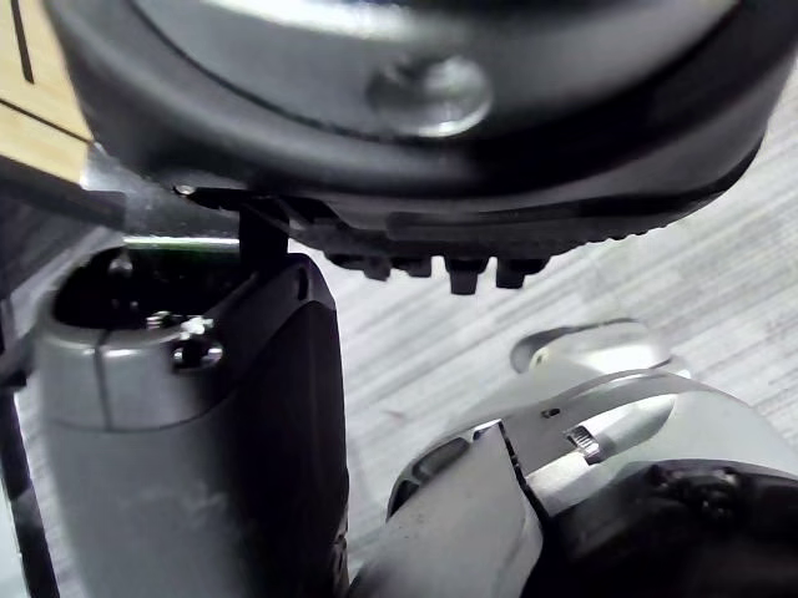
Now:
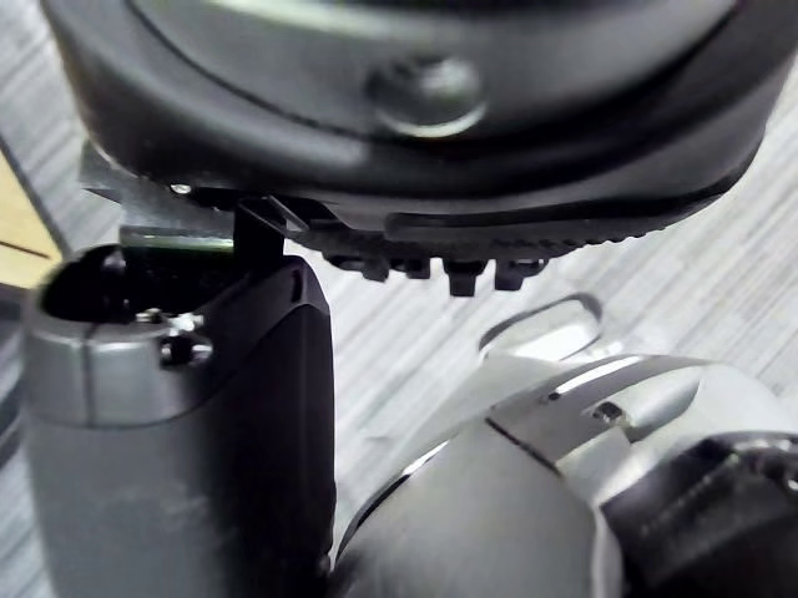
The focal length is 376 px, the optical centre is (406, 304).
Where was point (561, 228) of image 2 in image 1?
on the gripper
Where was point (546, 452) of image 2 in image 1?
on the gripper
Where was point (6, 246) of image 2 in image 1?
hidden
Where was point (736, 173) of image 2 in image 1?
on the gripper
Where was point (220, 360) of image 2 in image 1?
on the gripper
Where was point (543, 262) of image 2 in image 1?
on the gripper
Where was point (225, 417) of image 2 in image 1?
on the gripper
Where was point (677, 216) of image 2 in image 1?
on the gripper
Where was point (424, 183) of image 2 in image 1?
on the gripper
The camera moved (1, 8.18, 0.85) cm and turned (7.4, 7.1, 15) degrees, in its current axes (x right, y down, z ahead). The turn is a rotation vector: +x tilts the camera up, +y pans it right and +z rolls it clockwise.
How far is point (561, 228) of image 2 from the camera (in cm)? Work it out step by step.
Same point in image 1: it moves with the camera, so can't triangulate
Estimated depth: about 7.0 cm
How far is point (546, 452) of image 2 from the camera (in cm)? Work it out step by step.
Same point in image 1: it moves with the camera, so can't triangulate
Estimated depth: about 7.8 cm
